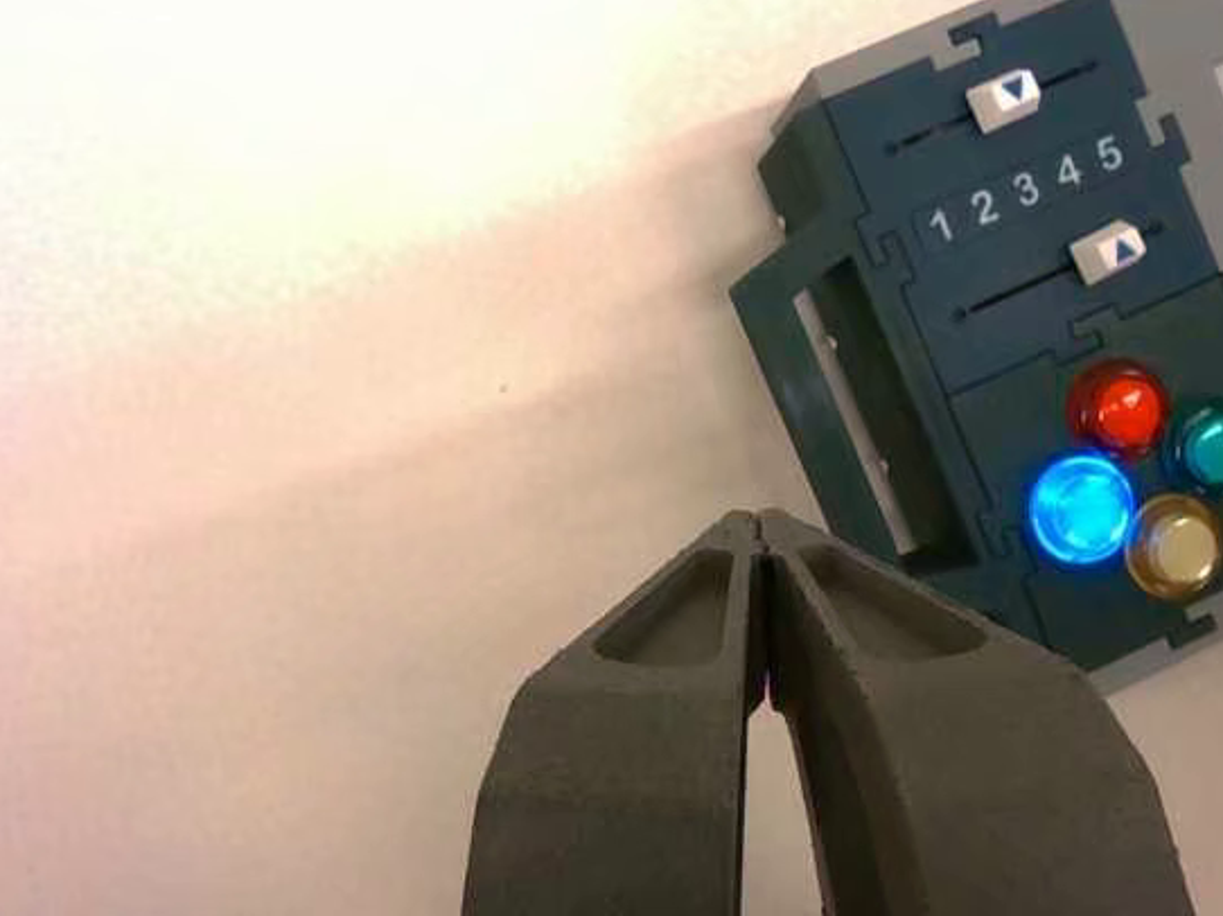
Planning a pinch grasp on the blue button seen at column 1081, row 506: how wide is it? 3.4 cm
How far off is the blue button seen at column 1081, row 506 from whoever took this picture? 30.0 cm
